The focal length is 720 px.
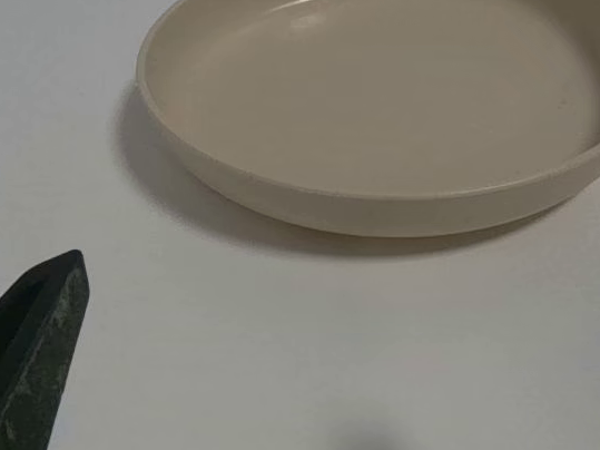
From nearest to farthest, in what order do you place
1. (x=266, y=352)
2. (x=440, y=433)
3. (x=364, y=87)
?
(x=440, y=433) < (x=266, y=352) < (x=364, y=87)

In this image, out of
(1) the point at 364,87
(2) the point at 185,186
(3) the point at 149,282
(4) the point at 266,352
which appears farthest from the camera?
(1) the point at 364,87

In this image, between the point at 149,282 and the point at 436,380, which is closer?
the point at 436,380

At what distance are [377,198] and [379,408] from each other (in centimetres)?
6.8

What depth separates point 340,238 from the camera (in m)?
0.27

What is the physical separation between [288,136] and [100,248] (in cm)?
9.1

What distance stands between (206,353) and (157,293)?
1.33 inches

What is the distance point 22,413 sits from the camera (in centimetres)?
8.8

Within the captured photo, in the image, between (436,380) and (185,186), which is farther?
(185,186)

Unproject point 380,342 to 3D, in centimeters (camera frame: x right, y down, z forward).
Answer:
(2.5, 3.8, 22.8)

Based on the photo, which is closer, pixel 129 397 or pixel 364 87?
pixel 129 397

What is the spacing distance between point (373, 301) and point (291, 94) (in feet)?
0.41

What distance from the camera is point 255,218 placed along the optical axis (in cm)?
27.6

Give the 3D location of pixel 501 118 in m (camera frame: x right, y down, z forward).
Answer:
(0.083, -0.043, 0.303)

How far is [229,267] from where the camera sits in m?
0.26

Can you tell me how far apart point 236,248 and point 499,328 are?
97mm

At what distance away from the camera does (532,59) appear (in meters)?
0.33

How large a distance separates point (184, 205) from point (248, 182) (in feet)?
0.15

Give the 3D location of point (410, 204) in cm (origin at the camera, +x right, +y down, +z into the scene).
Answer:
(3.6, -0.6, 23.7)

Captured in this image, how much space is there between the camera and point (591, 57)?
0.32m

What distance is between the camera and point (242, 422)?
209mm

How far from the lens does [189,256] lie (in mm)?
263

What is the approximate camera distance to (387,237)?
0.866 ft
